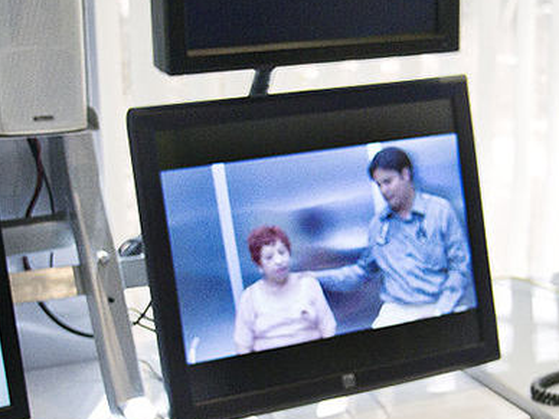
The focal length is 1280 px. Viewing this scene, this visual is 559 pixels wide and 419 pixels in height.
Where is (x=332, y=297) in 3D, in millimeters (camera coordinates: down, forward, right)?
(110, 1606, 67)

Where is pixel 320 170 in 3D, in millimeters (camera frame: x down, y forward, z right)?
(-49, 1595, 52)

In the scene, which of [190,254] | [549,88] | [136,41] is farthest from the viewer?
[549,88]

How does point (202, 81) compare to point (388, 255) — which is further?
point (202, 81)

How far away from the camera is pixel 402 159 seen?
1.64m

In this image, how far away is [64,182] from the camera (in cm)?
175

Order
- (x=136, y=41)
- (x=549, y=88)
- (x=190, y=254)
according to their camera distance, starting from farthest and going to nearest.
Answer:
(x=549, y=88), (x=136, y=41), (x=190, y=254)

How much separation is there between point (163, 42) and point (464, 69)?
1.74 m

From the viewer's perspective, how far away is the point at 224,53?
1.58 m

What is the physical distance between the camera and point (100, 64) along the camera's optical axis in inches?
107

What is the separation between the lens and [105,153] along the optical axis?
280cm

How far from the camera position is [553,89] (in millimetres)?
3299

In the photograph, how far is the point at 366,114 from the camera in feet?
5.34

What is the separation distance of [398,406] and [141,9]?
136 centimetres

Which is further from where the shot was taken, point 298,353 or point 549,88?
point 549,88

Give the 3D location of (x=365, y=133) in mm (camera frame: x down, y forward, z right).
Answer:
(-97, 1623, 110)

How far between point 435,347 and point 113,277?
426 mm

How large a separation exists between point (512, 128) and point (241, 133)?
6.01 feet

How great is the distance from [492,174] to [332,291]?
71.6 inches

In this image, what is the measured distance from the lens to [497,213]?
11.0 ft

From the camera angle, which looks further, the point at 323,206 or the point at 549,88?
the point at 549,88

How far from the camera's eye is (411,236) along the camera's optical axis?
165 cm

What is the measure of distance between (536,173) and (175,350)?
201 centimetres
